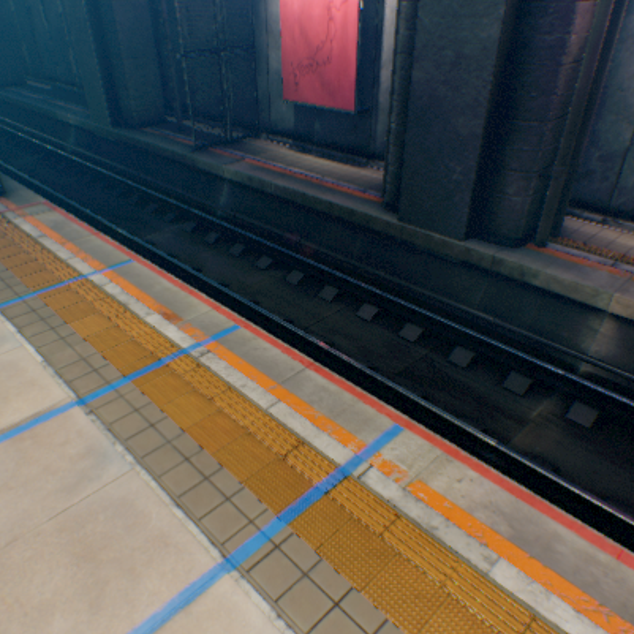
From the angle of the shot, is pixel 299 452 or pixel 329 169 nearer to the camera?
pixel 299 452

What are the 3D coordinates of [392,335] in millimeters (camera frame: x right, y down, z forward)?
(1351, 370, 9155)

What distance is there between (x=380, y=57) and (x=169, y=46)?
23.8ft

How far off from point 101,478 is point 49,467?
1.94 ft

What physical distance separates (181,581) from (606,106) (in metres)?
10.4

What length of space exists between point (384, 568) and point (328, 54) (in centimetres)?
1210

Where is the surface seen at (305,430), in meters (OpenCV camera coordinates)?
(-0.13, 1.24, 5.40)

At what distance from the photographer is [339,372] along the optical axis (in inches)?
315

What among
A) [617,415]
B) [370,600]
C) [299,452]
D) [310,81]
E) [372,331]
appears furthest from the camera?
[310,81]

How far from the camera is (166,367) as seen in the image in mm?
6326

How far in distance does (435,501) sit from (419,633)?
1.23m

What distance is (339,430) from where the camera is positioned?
17.8 feet

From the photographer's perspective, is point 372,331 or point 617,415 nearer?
point 617,415

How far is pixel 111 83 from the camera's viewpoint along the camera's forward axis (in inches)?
682

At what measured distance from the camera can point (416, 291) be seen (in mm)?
10153

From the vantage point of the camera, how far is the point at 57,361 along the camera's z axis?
6.44 meters

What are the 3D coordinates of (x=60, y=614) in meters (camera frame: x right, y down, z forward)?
(-1.96, 2.28, 3.68)

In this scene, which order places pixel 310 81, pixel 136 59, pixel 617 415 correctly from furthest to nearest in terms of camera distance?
pixel 136 59 → pixel 310 81 → pixel 617 415

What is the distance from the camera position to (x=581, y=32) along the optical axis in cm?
798

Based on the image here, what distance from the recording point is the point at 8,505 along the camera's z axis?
451 cm

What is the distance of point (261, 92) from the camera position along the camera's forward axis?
15845 millimetres

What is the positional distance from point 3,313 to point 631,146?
11.0 metres
